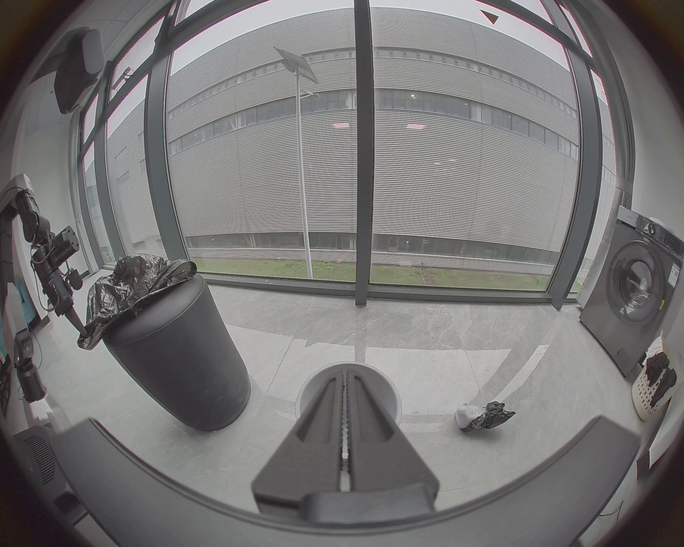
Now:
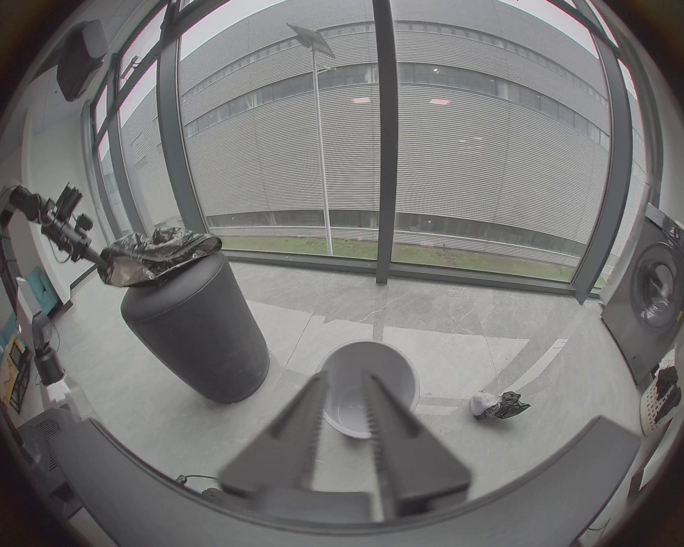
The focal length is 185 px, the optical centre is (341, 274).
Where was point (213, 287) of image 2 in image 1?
[193, 311]
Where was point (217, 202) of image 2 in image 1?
[197, 222]
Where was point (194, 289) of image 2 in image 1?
[174, 314]
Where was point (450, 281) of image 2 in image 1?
[428, 299]
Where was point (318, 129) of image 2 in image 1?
[299, 152]
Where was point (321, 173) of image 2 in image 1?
[302, 195]
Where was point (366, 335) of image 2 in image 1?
[348, 357]
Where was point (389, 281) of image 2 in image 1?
[368, 302]
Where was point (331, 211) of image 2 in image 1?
[311, 233]
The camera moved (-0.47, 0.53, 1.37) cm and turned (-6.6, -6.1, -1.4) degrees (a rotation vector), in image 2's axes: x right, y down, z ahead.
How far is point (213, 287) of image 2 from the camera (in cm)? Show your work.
Same point in image 1: (193, 311)
Lens distortion: too large to triangulate
Depth by eye ≈ 37.6 cm
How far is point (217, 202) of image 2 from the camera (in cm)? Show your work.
Same point in image 1: (197, 222)
Lens distortion: too large to triangulate
Depth by eye ≈ 110.7 cm
